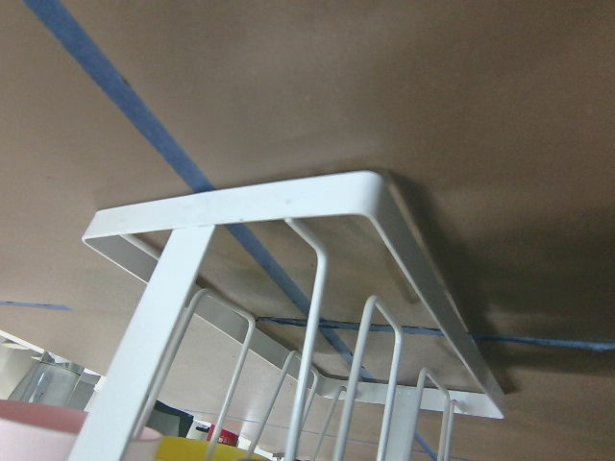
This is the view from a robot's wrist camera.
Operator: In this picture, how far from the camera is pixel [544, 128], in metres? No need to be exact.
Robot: around 0.10 metres
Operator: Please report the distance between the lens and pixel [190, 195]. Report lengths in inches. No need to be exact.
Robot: around 6 inches
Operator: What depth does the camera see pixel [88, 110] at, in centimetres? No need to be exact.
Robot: around 13 centimetres
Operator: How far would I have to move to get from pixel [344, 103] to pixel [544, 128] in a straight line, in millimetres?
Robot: around 47 millimetres
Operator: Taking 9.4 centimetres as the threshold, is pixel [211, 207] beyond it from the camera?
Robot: yes
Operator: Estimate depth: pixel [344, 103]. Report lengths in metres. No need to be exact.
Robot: around 0.11 metres
